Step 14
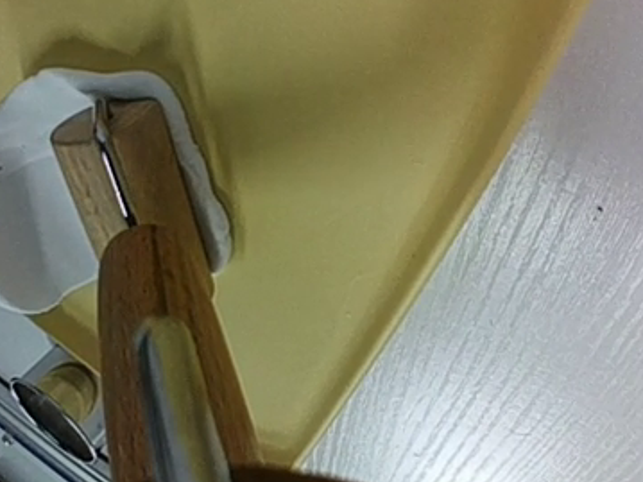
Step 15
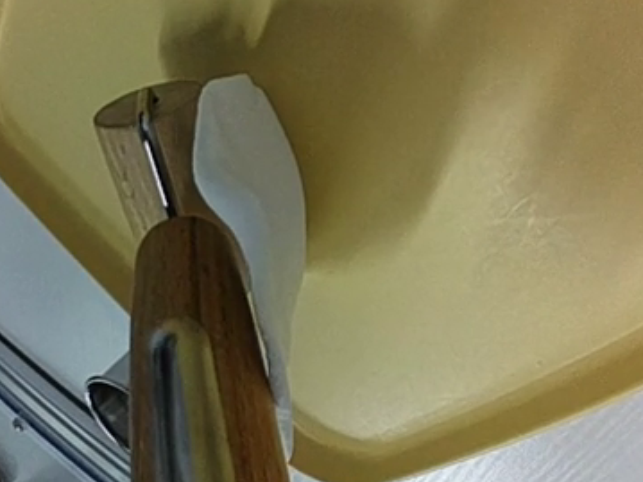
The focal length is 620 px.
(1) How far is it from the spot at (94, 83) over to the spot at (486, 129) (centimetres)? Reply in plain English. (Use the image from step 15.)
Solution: The spot at (94, 83) and the spot at (486, 129) are 12.6 centimetres apart.
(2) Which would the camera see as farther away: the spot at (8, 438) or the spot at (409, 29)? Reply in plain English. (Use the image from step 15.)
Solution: In terms of distance to the camera, between the spot at (8, 438) and the spot at (409, 29) the larger belongs to the spot at (8, 438).
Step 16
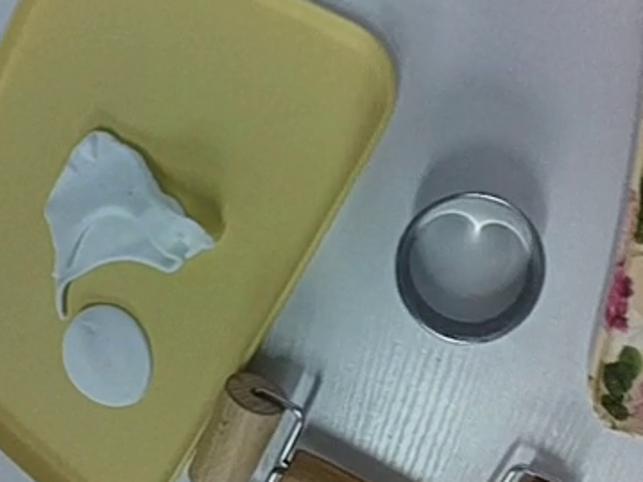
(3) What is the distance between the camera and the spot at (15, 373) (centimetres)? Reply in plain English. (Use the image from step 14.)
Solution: Measured from the camera, the spot at (15, 373) is 38.5 centimetres away.
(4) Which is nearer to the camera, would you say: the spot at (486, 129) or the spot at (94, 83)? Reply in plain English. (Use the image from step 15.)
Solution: Weighing the spot at (486, 129) against the spot at (94, 83) for camera distance, the nearer is the spot at (486, 129).
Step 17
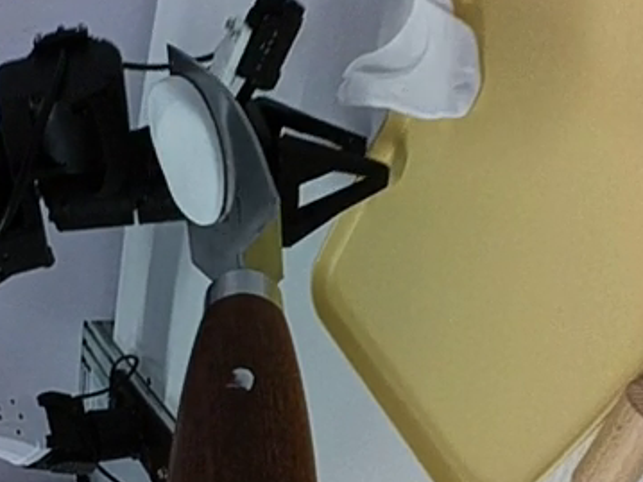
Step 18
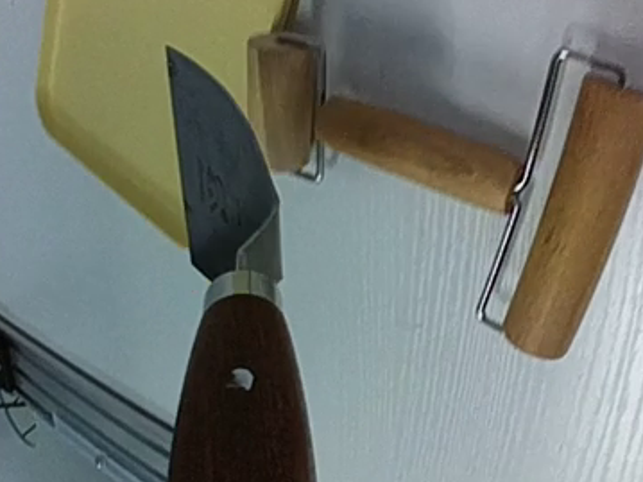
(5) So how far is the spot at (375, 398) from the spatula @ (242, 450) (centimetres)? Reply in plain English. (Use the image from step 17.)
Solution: Taking depth into account, the spot at (375, 398) and the spatula @ (242, 450) are 31.8 centimetres apart.
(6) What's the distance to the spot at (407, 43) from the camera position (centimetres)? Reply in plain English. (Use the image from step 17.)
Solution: The distance between the camera and the spot at (407, 43) comes out to 36.4 centimetres.
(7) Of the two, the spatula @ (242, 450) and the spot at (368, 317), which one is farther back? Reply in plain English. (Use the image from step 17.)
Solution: Between the spatula @ (242, 450) and the spot at (368, 317), the greater distance from the camera belongs to the spot at (368, 317).
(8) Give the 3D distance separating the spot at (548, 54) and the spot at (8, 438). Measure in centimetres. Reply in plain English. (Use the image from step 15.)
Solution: The distance separating the spot at (548, 54) and the spot at (8, 438) is roughly 52.8 centimetres.
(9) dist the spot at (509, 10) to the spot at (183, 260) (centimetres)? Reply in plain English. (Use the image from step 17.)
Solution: From the spot at (509, 10) to the spot at (183, 260) it is 43.4 centimetres.
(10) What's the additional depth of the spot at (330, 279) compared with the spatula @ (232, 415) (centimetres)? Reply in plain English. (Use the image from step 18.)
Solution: Behind the spatula @ (232, 415), at a greater camera distance, sits the spot at (330, 279), by 21.9 centimetres.
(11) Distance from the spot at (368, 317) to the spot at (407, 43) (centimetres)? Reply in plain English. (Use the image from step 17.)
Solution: distance from the spot at (407, 43) to the spot at (368, 317) is roughly 18.2 centimetres
